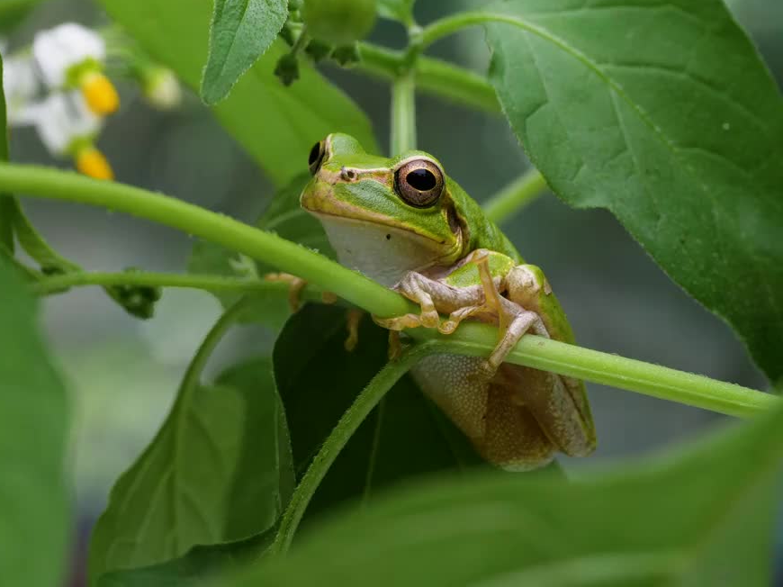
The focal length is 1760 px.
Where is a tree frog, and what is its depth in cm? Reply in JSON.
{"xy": [459, 286], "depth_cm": 18.0}
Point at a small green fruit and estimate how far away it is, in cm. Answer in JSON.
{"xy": [337, 7], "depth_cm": 15.2}
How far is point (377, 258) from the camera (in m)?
0.192
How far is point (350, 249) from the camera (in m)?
0.189
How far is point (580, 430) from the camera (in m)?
0.187
